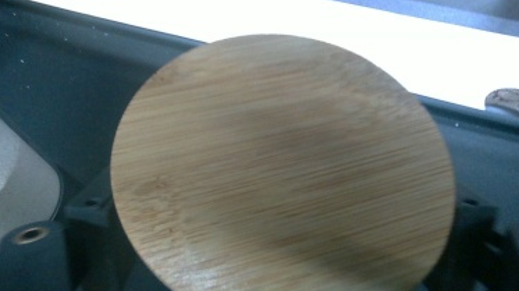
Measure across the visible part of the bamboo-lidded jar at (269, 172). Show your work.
True size: about 6.0 cm
Edge pixels: (110, 172), (452, 172)
Size in the image = 452 - 110 = 342 px
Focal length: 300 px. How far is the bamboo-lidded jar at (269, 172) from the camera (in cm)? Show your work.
Depth = focal length * true size / size in the image = 300 * 6.0 / 342 = 5.3 cm
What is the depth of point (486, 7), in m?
1.19
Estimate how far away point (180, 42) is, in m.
0.20
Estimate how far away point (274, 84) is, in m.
0.06
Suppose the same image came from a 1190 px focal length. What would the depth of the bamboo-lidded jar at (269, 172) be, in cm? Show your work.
Depth = focal length * true size / size in the image = 1190 * 6.0 / 342 = 20.9 cm
